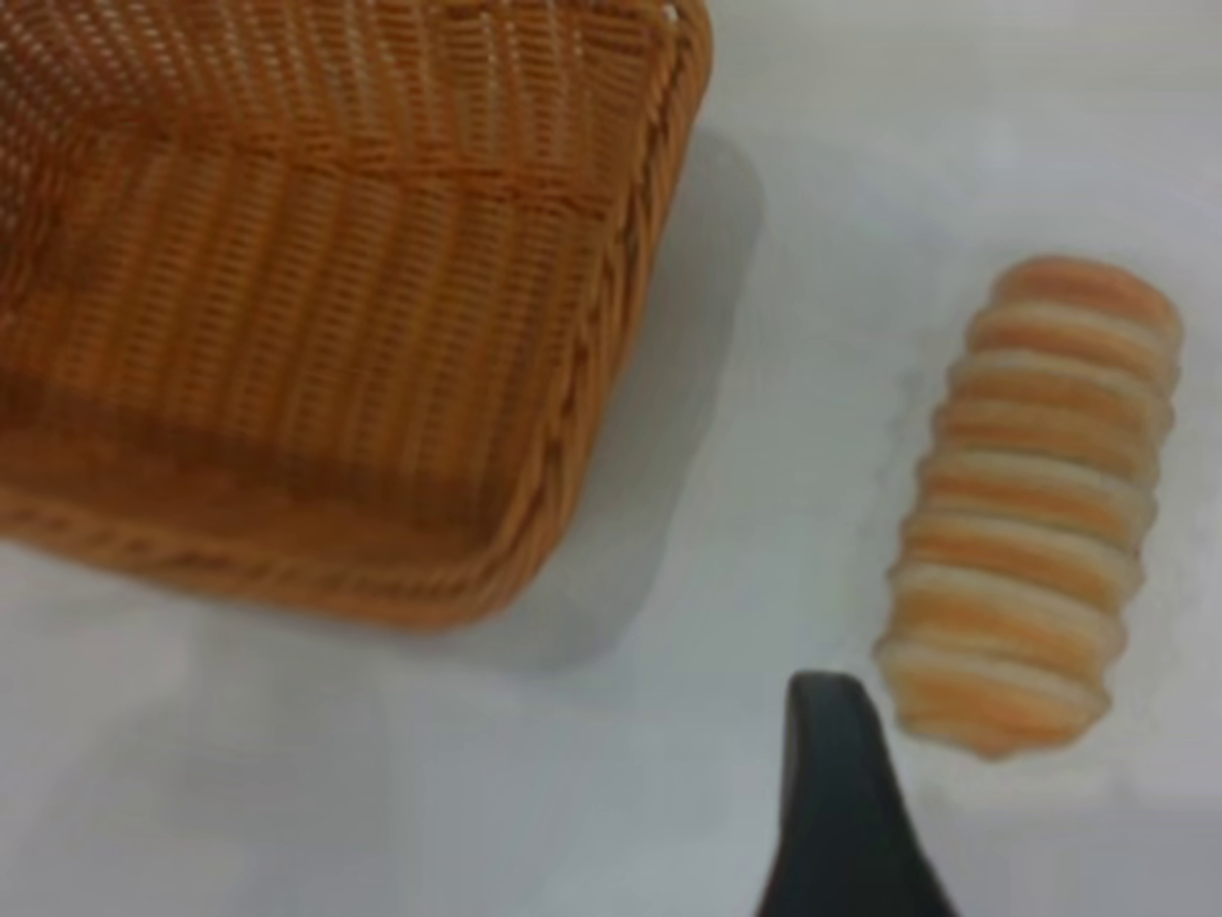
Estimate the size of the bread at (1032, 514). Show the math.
Physical size ≈ 14.1 cm
Endpoints: (970, 747), (1099, 266)
Apparent size = sqrt((1099 - 970)^2 + (747 - 266)^2) = 498 px
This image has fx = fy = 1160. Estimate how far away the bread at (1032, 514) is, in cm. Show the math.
Distance from the camera = focal length * physical size / apparent size = 1160 * 14.1 / 498 = 32.8 cm
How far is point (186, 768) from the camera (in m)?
0.387
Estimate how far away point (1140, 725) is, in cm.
32.5
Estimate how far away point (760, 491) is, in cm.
37.5
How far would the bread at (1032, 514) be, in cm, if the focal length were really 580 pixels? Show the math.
Distance from the camera = focal length * physical size / apparent size = 580 * 14.1 / 498 = 16.4 cm
